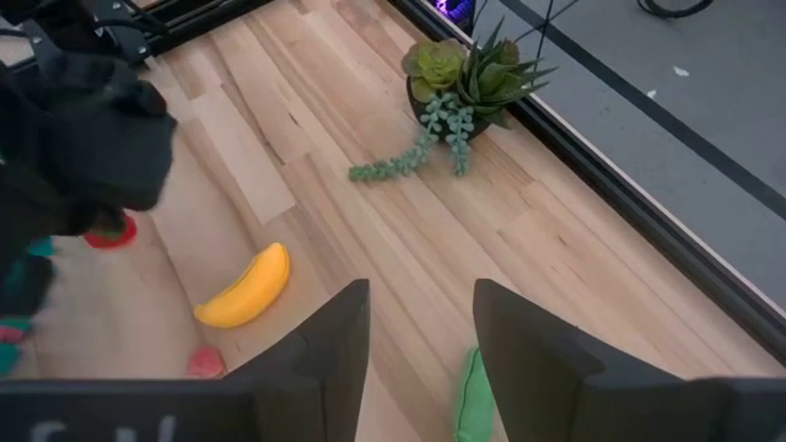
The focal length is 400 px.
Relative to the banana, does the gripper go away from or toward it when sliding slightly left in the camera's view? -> Toward
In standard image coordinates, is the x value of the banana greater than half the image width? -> No
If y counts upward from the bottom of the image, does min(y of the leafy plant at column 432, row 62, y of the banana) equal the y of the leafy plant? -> No
